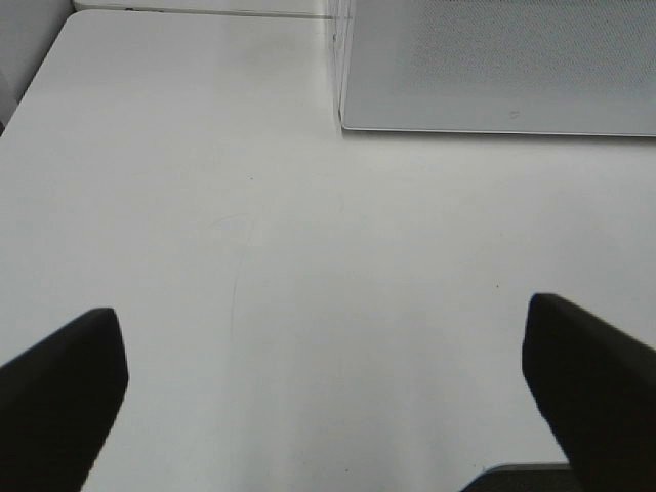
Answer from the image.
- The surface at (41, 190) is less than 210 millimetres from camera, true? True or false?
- false
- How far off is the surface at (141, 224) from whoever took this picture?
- The camera is 462 millimetres from the surface at (141, 224).
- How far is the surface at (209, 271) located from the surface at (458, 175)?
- Estimated: 266 millimetres.
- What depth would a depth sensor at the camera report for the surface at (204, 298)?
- The camera is 414 millimetres from the surface at (204, 298).
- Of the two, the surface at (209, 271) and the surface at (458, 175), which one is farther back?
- Looks like the surface at (458, 175).
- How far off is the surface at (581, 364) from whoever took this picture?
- Looks like 99 millimetres.
